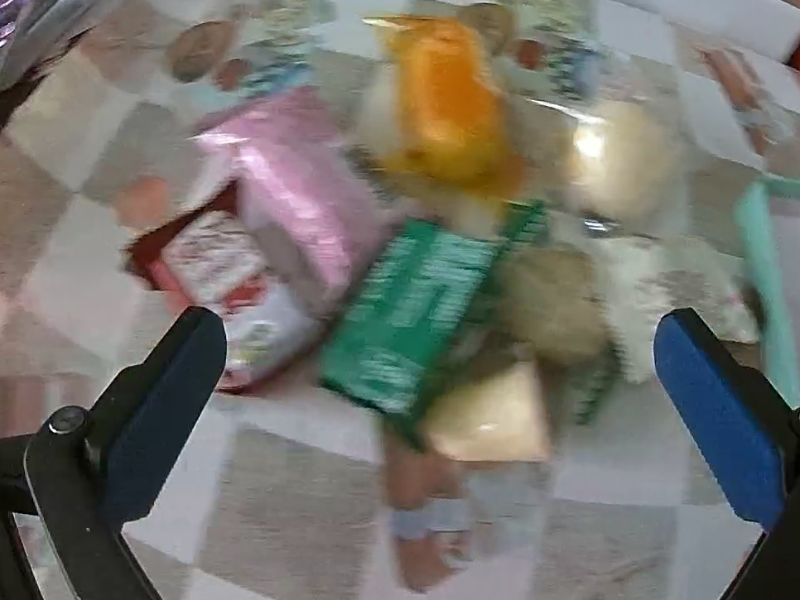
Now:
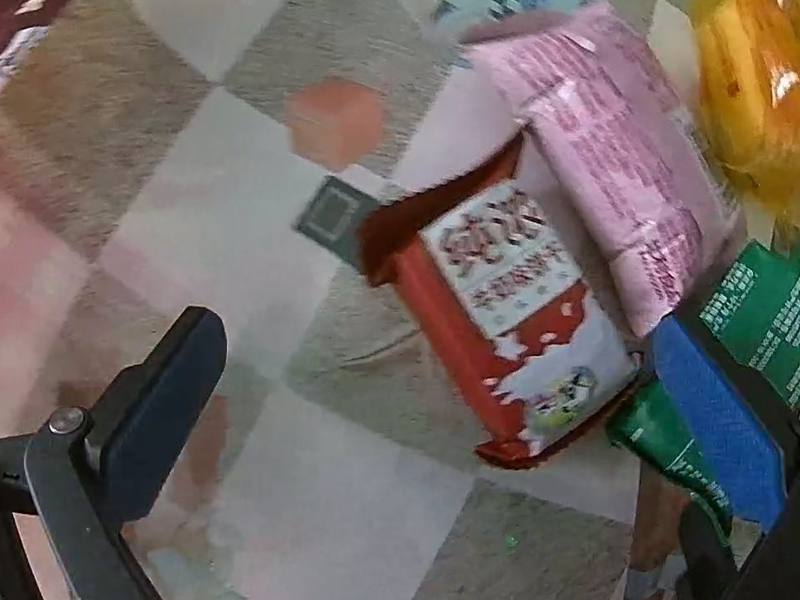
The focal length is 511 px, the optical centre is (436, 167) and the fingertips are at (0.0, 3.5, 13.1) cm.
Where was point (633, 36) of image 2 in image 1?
[302, 99]
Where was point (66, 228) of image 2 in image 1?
out of view
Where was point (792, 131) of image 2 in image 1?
[453, 131]
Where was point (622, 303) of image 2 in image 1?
[315, 281]
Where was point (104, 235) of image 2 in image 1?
[18, 285]
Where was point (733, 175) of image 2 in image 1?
[427, 178]
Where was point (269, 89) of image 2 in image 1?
[107, 190]
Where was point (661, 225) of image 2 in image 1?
[318, 221]
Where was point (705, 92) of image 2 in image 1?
[401, 123]
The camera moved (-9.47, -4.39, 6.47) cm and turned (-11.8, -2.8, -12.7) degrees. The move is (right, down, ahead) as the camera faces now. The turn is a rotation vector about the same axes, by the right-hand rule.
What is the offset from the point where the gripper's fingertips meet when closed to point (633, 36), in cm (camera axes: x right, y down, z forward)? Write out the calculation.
Match in image 1: (302, 99)
Lens distortion: too large to triangulate
Depth by eye ≈ 14.2 cm
Right of the camera ≈ 5.9 cm
Down from the camera ≈ -4.0 cm
Offset = (right, down, depth) − fingertips = (5.9, -4.0, 14.2) − (0.0, 3.5, 13.1) = (5.9, -7.5, 1.1) cm
Between the fingers? no
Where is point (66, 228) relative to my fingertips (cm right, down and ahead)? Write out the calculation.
Match in image 1: out of view, so can't triangulate
Depth by eye ≈ 11.4 cm
Right of the camera ≈ -10.3 cm
Down from the camera ≈ 1.7 cm
Offset = (right, down, depth) − fingertips = (-10.3, 1.7, 11.4) − (0.0, 3.5, 13.1) = (-10.3, -1.8, -1.7) cm
Between the fingers? no
